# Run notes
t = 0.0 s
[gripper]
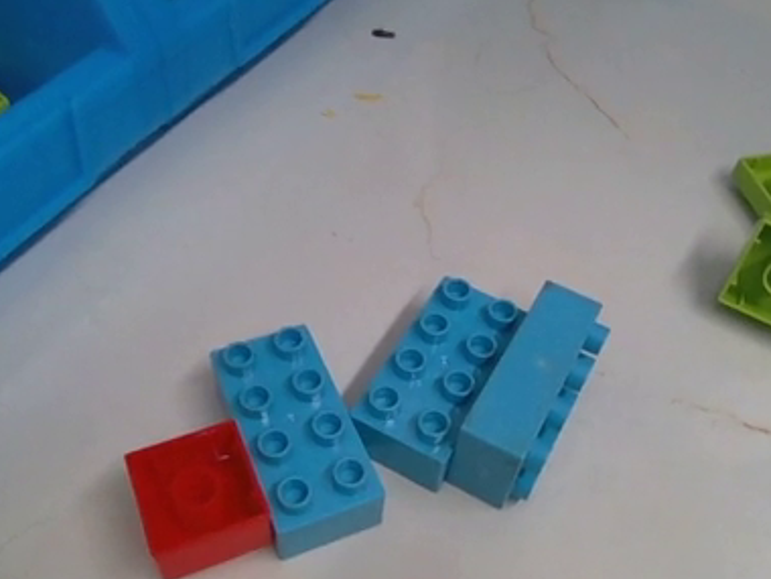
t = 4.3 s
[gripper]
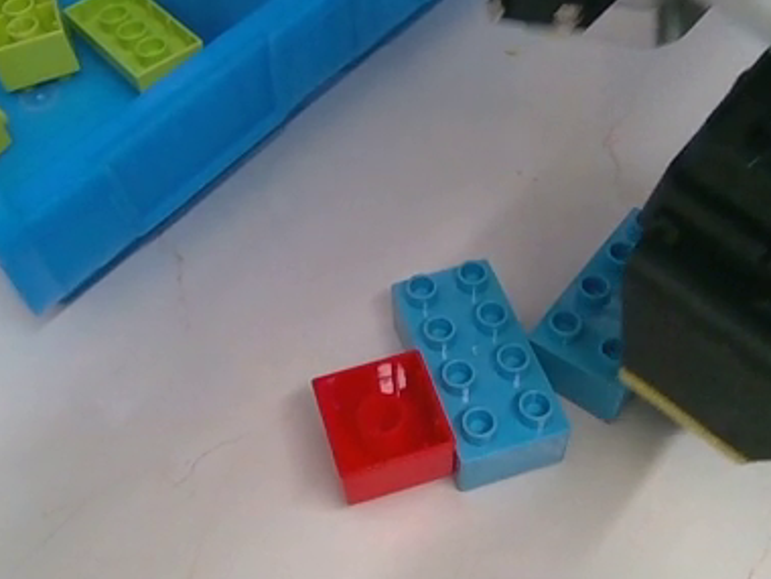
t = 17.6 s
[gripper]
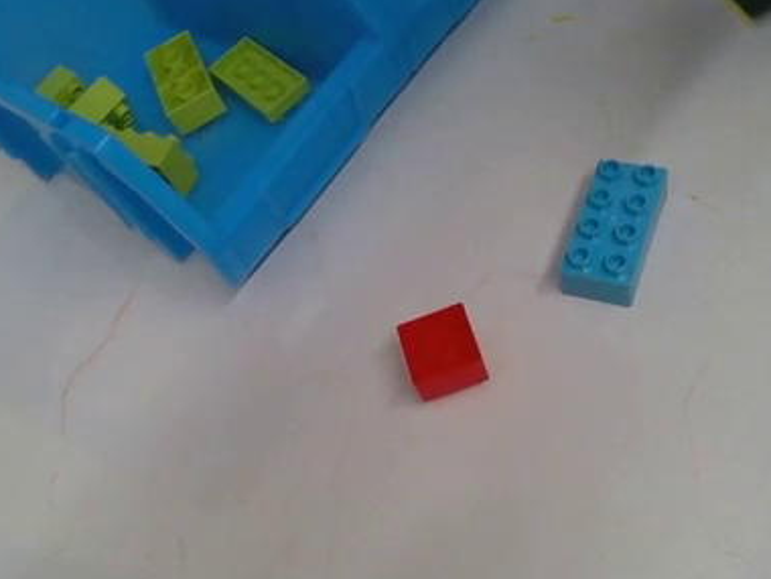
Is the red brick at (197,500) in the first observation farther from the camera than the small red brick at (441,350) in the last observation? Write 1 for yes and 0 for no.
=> 0
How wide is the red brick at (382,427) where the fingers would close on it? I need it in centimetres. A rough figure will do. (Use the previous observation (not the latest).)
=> 3 cm
